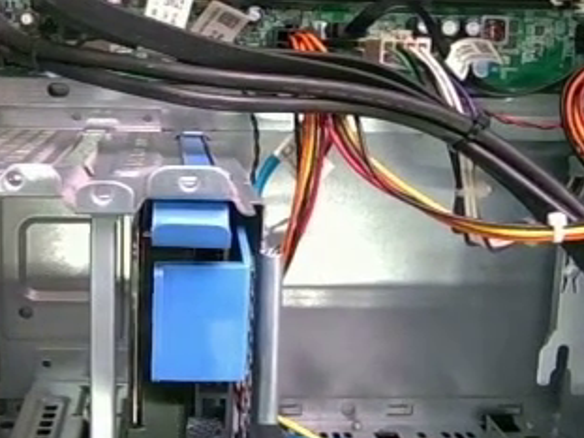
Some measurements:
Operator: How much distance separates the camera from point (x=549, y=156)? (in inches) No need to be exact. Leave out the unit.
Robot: 13
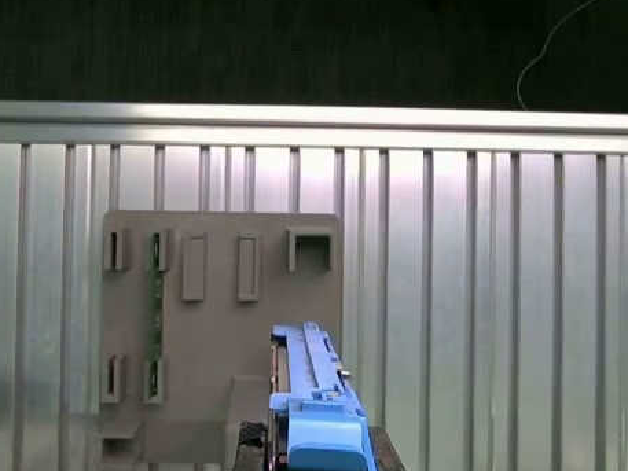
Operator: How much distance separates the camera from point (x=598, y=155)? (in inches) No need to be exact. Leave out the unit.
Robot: 20
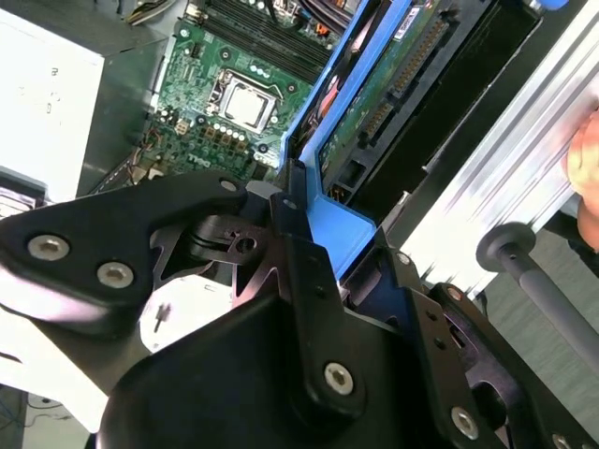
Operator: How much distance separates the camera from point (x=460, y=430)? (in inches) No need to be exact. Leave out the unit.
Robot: 3
